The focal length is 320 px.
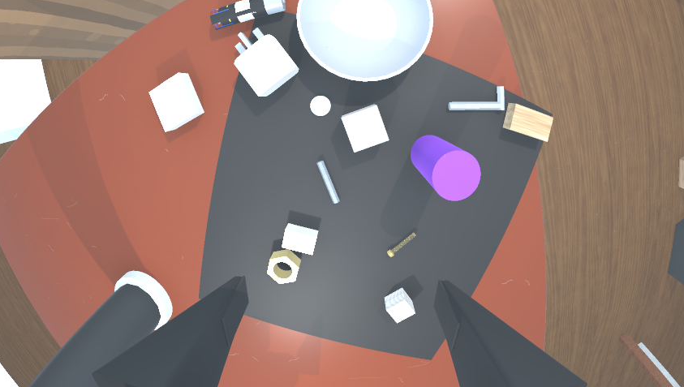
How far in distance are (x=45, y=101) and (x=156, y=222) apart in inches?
47.00

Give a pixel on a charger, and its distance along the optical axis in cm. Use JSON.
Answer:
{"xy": [264, 63], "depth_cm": 25.2}

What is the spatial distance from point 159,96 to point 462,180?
290 millimetres

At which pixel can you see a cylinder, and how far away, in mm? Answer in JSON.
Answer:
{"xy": [445, 167], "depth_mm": 220}

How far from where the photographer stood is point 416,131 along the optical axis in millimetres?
299

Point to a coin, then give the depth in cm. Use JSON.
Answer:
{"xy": [320, 105], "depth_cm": 29.3}

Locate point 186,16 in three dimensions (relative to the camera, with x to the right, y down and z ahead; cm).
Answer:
(-16.2, -18.4, 26.9)

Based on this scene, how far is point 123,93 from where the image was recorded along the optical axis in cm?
29.3

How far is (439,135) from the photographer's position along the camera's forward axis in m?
0.299

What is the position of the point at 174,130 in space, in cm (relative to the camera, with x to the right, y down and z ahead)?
(-18.0, -6.8, 30.5)

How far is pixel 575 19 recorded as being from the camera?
0.773 metres

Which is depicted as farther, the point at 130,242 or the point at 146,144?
the point at 130,242

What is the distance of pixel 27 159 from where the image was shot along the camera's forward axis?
1.048ft

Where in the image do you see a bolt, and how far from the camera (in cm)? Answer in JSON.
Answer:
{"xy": [400, 245], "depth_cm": 33.0}

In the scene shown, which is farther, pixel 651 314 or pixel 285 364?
pixel 651 314

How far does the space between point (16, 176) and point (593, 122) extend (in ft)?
5.112

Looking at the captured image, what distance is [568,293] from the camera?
1.092 m

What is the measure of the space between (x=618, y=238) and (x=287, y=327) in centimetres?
142.4

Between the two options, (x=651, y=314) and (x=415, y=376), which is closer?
(x=415, y=376)

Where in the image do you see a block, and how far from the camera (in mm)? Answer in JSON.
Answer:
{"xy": [299, 238], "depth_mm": 319}

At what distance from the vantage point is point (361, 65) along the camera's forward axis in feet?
0.884

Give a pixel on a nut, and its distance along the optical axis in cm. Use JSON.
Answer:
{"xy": [283, 273], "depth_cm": 34.2}

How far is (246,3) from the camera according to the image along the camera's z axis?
9.71 inches
